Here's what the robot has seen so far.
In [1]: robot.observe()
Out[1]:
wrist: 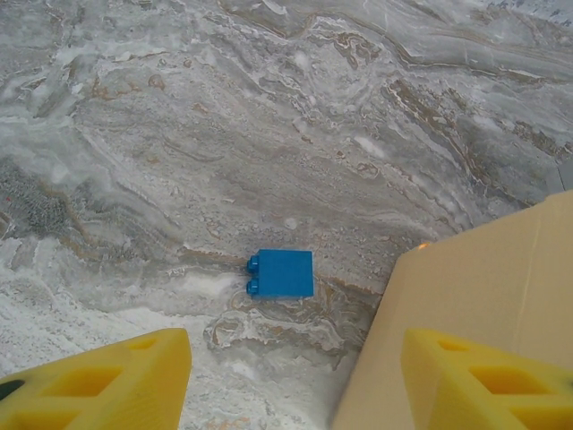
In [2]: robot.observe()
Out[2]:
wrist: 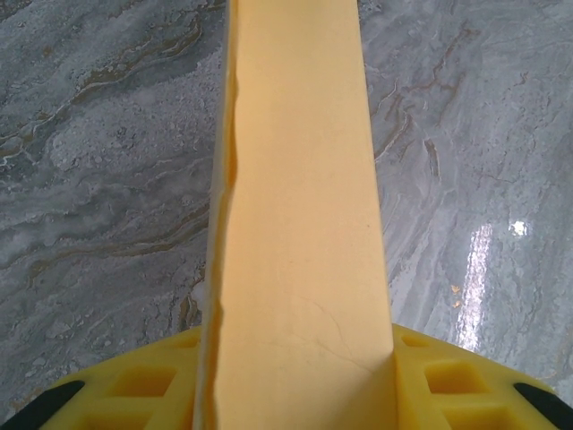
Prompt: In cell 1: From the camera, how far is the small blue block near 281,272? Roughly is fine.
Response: 24cm

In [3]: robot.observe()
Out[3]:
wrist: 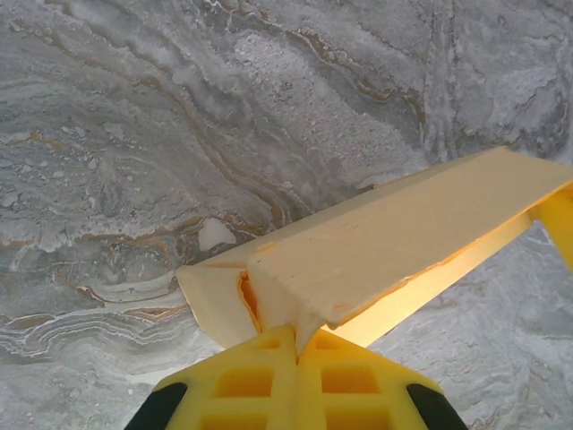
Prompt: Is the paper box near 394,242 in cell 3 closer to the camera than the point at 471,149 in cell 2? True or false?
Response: True

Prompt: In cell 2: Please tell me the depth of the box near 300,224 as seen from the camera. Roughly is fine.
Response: 7cm

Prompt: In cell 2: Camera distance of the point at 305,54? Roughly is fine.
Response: 9cm

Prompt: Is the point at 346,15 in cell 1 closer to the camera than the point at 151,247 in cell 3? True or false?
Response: False

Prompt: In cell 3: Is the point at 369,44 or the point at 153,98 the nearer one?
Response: The point at 153,98

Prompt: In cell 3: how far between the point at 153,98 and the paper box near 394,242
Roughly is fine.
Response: 16cm

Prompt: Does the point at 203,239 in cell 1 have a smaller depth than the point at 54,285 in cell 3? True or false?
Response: False

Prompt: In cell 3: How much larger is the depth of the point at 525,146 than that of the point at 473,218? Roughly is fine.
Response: 24cm

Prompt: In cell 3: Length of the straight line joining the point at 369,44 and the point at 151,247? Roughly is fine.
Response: 22cm

